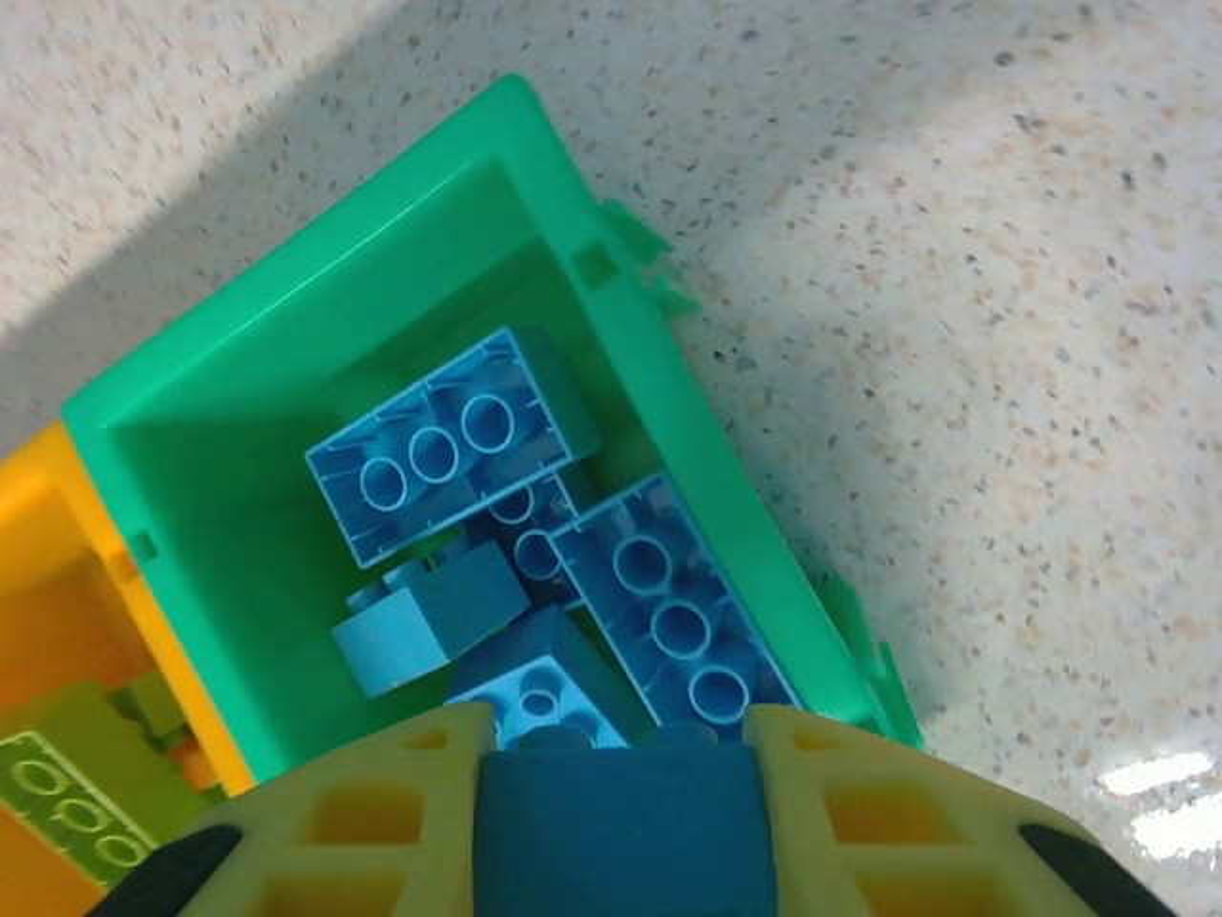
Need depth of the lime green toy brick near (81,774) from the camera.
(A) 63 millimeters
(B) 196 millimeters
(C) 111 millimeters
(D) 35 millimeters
B
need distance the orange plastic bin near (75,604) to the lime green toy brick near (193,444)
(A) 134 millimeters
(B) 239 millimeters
A
